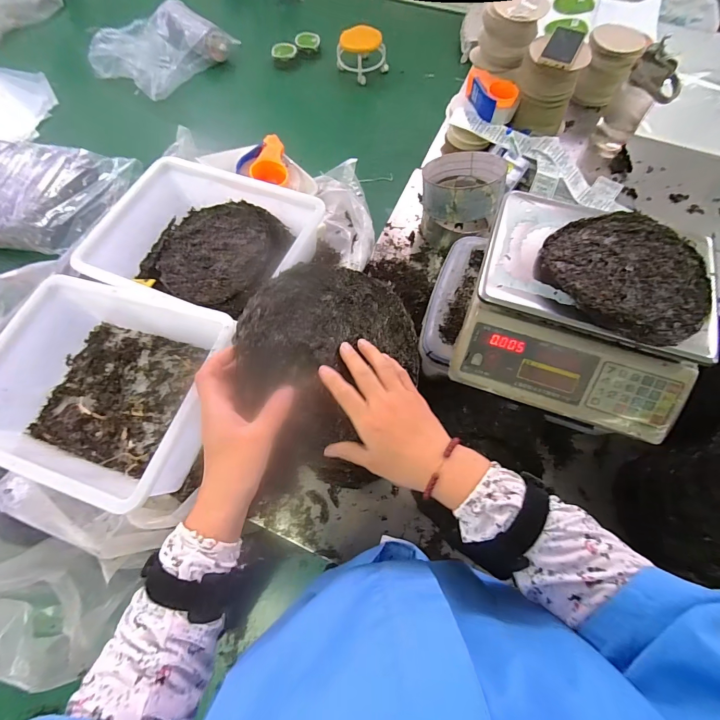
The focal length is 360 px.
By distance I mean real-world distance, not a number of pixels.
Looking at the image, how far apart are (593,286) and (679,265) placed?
0.150 meters

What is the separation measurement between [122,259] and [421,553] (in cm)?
73.3

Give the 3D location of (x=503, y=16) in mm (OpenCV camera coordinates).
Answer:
(386, -927, 970)

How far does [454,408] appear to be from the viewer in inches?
27.45

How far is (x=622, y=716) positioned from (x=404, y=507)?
51.7 cm

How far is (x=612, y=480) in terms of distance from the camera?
2.293 feet

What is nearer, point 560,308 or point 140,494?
point 140,494

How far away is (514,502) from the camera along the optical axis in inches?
11.38

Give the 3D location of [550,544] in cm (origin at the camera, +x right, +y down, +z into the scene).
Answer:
(14.7, 14.3, 27.8)

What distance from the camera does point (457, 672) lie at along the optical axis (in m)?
0.213

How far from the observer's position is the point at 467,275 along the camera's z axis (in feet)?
2.328

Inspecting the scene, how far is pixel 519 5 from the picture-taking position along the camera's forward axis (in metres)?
0.961

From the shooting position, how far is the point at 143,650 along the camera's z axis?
0.259m

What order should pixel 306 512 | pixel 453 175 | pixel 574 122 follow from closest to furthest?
pixel 306 512, pixel 453 175, pixel 574 122

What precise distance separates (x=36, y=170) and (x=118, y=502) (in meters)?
2.364

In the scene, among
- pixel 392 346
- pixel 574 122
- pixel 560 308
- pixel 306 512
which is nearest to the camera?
pixel 392 346

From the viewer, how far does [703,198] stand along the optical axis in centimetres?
102.6

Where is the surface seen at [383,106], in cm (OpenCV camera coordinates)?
(15.3, -163.9, 231.9)

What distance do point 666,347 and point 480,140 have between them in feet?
2.869

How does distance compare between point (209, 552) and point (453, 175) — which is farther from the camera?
point (453, 175)

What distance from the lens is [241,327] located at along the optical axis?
35.5 cm

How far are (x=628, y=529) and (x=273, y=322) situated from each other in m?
0.743

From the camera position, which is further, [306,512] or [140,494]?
[306,512]
